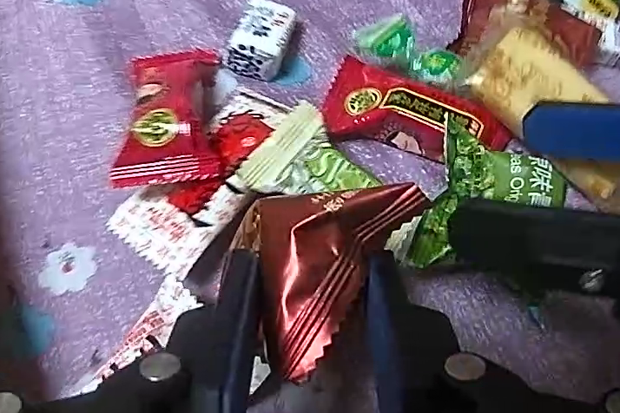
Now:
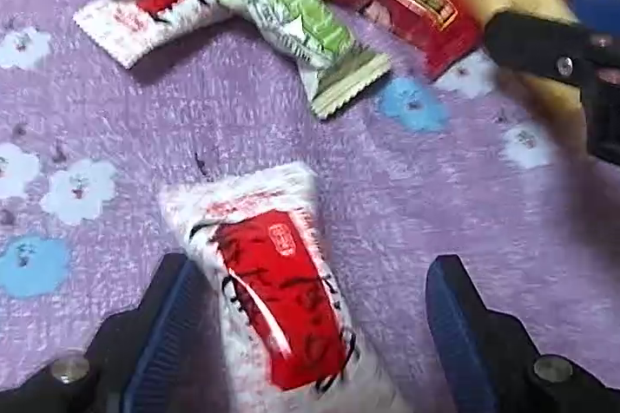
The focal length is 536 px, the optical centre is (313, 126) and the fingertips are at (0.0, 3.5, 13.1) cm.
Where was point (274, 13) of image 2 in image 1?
[312, 193]
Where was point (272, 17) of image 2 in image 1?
[310, 197]
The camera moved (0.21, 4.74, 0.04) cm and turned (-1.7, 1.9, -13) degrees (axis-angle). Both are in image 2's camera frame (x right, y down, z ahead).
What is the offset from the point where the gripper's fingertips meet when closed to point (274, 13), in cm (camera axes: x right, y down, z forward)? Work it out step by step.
Match in image 1: (312, 193)
Lens distortion: small
Without the rotation = (312, 193) rotated by (1.7, -1.9, 13) degrees = (281, 173)
Disparity in y = 173 - 13 = 160 px
Pixels from centre = 173 - 126 = 47 px
Depth = (focal length * move down - pixels from centre * move ahead) / disparity = (536 * 4.74 - 47 * 0.04) / 160 = (2540.64 - 1.88) / 160 = 2538.76 / 160 = 15.9 cm
Right of the camera = (x - centre x) * depth / focal length = (274 - 313) * 15.9 / 536 = -1.2 cm
Down from the camera = (y - centre y) * depth / focal length = (13 - 126) * 15.9 / 536 = -3.4 cm
From the fingertips = (right, down, depth) - fingertips = (-1.2, -3.4, 15.9) - (0.0, 3.5, 13.1) = (-1.2, -6.9, 2.8) cm
Would closing now pinch that exact spot? no
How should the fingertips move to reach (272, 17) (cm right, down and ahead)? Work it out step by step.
Match in image 1: (310, 197)
Lens distortion: small
Without the rotation = (310, 197) rotated by (1.7, -1.9, 13) degrees = (278, 177)
Disparity in y = 177 - 17 = 160 px
Pixels from centre = 177 - 126 = 51 px
Depth = (focal length * move down - pixels from centre * move ahead) / disparity = (536 * 4.74 - 51 * 0.04) / 160 = (2540.64 - 2.04) / 160 = 2538.6 / 160 = 15.9 cm
Right of the camera = (x - centre x) * depth / focal length = (272 - 313) * 15.9 / 536 = -1.2 cm
Down from the camera = (y - centre y) * depth / focal length = (17 - 126) * 15.9 / 536 = -3.2 cm
From the fingertips = (right, down, depth) - fingertips = (-1.2, -3.2, 15.9) - (0.0, 3.5, 13.1) = (-1.2, -6.7, 2.8) cm
Would closing now pinch that exact spot? no
